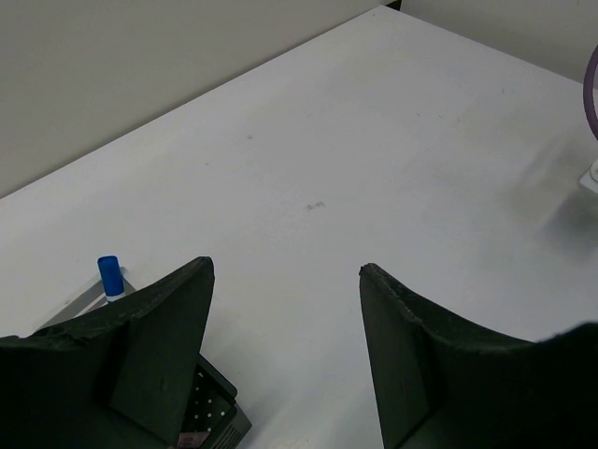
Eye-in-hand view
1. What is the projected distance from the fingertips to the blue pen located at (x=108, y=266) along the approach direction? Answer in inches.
3.1 in
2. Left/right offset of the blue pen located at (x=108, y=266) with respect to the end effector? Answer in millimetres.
148 mm left
